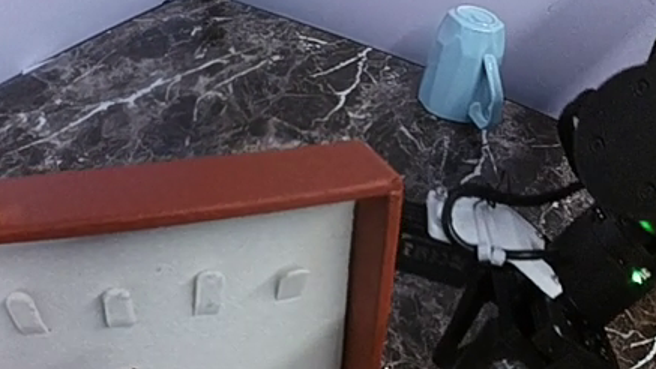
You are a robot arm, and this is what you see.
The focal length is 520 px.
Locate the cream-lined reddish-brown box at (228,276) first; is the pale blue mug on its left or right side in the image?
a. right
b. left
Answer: a.
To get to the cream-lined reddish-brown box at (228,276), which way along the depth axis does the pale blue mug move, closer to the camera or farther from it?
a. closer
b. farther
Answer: a.
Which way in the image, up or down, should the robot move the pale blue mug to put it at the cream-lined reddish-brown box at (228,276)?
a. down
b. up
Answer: a.
